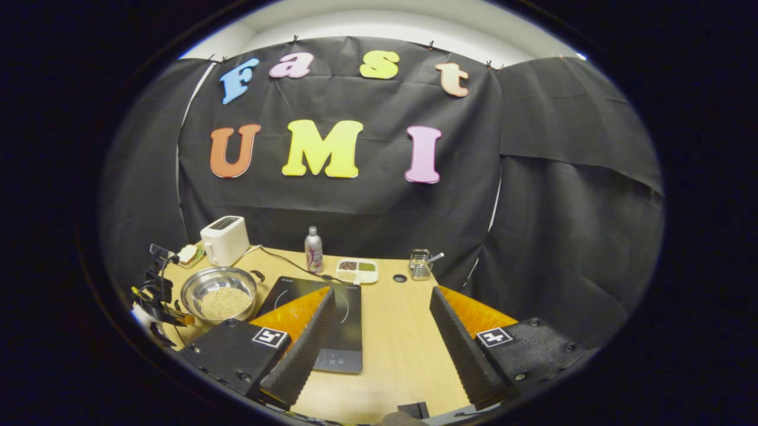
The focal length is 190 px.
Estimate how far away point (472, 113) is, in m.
0.76
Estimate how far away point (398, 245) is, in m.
0.93
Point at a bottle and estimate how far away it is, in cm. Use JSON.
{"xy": [314, 249], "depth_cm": 63.5}
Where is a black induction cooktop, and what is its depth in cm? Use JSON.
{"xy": [340, 355], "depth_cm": 29.6}
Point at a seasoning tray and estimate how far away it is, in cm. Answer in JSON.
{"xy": [356, 270], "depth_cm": 70.3}
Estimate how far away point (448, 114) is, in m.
0.77
